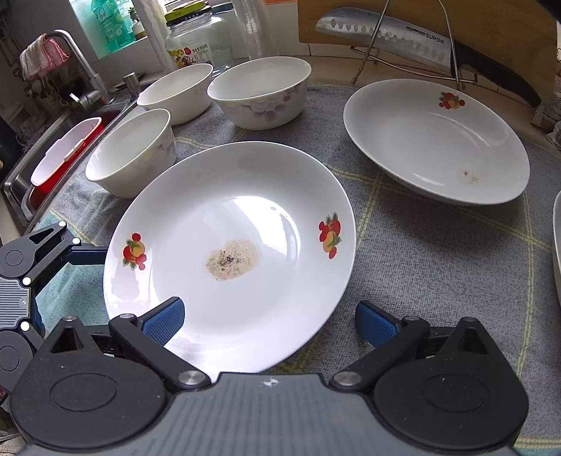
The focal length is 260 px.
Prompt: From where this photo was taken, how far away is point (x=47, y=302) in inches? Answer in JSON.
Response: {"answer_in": 7.5}

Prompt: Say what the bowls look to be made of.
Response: Glazed ceramic or porcelain

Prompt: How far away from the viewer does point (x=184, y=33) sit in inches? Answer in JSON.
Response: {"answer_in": 12.6}

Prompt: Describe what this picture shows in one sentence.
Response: A black gripper with blue pads is at a white plate with fruit decorations on a grey cloth, with white bowls, another plate, a large knife and a sink around it.

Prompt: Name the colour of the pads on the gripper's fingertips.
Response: Blue

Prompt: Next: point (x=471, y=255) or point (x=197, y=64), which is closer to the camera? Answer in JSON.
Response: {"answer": "point (x=471, y=255)"}

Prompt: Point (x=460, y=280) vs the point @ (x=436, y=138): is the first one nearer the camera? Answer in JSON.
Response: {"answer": true}

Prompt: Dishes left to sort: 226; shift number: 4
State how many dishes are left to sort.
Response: 226 dishes

